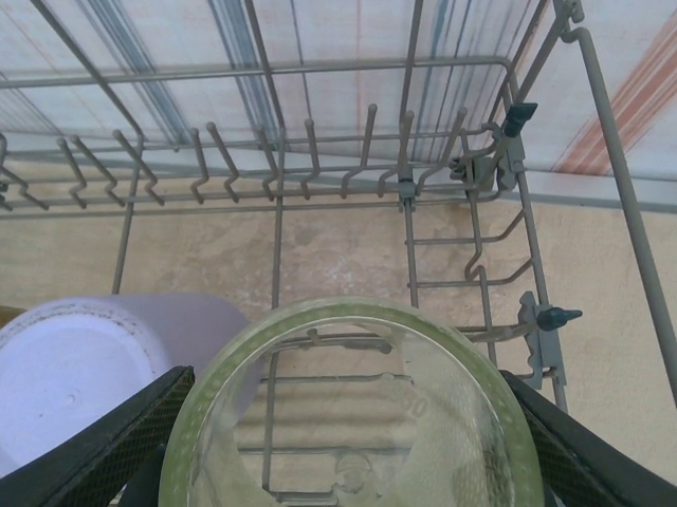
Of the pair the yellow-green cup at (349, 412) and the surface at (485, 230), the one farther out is the surface at (485, 230).
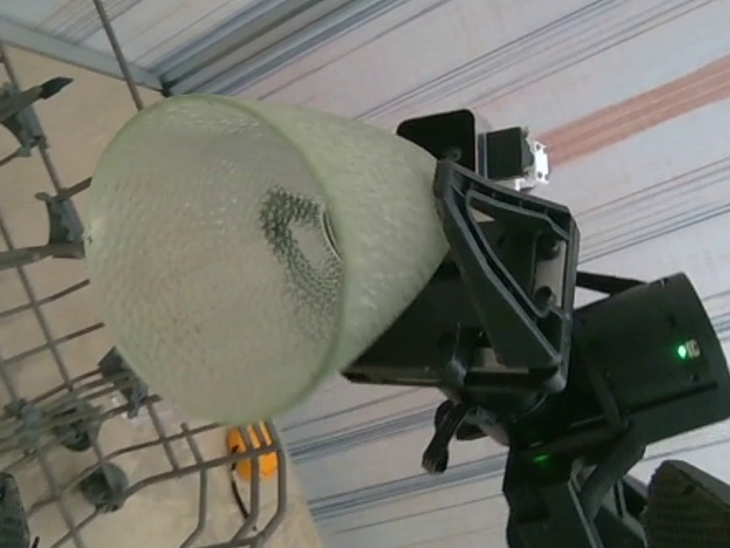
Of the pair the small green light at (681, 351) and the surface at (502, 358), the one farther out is the small green light at (681, 351).
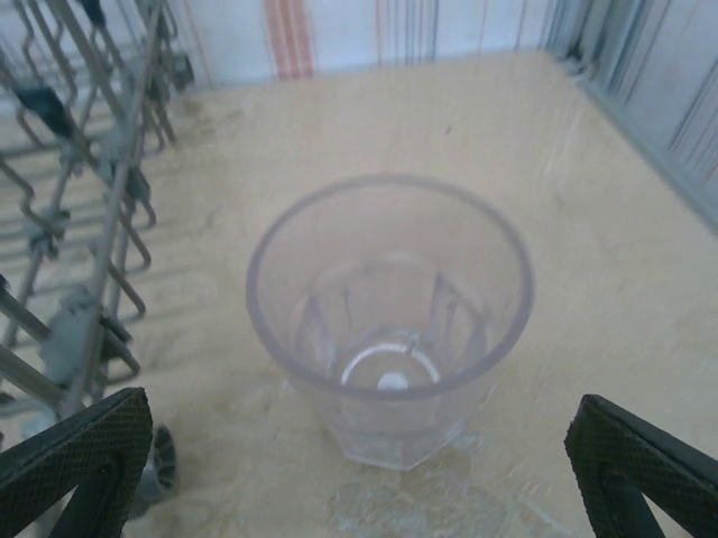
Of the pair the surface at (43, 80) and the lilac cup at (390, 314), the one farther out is the surface at (43, 80).
